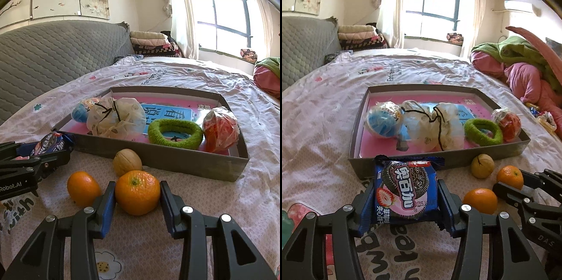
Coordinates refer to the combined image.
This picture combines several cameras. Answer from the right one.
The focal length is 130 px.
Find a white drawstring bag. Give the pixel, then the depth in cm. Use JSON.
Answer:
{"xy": [438, 127], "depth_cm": 16.8}

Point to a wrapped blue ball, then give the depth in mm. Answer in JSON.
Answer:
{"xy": [381, 124], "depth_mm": 158}

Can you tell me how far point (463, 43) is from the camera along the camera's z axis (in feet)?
7.507

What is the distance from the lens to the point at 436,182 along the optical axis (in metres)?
0.106

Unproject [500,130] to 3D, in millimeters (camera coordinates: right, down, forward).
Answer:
(144, -19, 215)

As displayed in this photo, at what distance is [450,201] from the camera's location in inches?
3.35

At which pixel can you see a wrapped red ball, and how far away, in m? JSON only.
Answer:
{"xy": [508, 124], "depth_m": 0.205}

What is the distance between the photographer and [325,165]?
14.8 cm

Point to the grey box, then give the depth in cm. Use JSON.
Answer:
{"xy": [464, 159], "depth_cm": 16.5}

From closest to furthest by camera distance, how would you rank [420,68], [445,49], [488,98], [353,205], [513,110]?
[353,205] < [488,98] < [513,110] < [420,68] < [445,49]

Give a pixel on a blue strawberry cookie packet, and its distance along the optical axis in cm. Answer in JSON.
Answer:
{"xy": [405, 183], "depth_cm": 10.1}

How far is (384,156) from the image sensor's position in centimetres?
11.9

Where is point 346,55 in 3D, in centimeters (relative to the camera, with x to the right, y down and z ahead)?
(-51.0, -61.1, 68.7)

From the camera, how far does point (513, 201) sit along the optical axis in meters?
0.107

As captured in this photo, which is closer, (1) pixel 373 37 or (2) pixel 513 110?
(2) pixel 513 110

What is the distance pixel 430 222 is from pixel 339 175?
0.123m

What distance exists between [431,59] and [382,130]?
76.5 centimetres

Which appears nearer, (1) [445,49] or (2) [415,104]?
(2) [415,104]

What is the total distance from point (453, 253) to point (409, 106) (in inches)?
7.53

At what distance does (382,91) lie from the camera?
30.2 centimetres

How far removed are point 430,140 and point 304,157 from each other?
0.632 feet

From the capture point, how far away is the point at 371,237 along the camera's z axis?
8.4 centimetres

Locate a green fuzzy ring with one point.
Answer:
(482,132)
